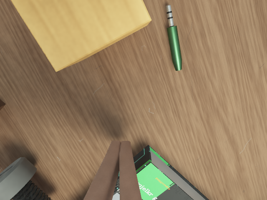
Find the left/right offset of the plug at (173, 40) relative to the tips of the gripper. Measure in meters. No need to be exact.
Right 0.04 m.
